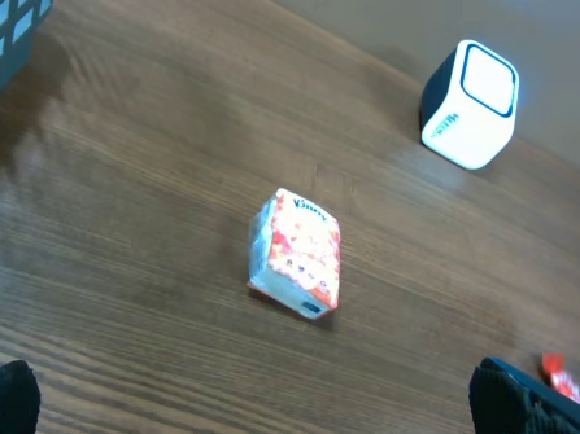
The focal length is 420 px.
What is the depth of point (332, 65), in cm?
49.9
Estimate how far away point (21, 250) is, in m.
0.218
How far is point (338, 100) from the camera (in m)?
0.456
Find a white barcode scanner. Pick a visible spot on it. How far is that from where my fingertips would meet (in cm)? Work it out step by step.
Where the fingertips would meet: at (252, 382), depth ≈ 9.5 cm
White barcode scanner: at (470, 92), depth ≈ 44.9 cm
Ahead = object depth − fingertip depth = 44.9 − 9.5 = 35.4 cm
Right of the fingertips ≈ 23.1 cm
Down from the fingertips ≈ -18.6 cm
Total distance = √(ahead² + right² + down²) = √(35.4² + 23.1² + (-18.6)²) = 46.2 cm
